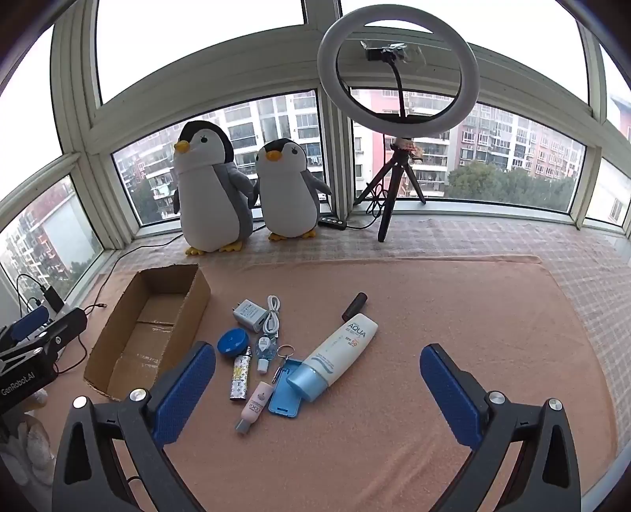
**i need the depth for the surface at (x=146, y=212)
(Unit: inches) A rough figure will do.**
From the viewpoint of this photo, the surface at (x=146, y=212) is 25 inches away.

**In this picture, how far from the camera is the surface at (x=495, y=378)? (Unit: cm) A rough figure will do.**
Along the camera's viewing axis, the surface at (x=495, y=378) is 24 centimetres out.

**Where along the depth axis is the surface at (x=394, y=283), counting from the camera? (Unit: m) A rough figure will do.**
Looking through the camera, the surface at (x=394, y=283) is about 0.40 metres away.

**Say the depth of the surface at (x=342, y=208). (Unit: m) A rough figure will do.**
From where the picture was taken, the surface at (x=342, y=208) is about 0.55 metres away.

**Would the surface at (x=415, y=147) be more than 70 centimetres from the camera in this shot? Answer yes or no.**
No

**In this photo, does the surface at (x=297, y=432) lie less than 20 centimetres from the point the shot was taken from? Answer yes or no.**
No

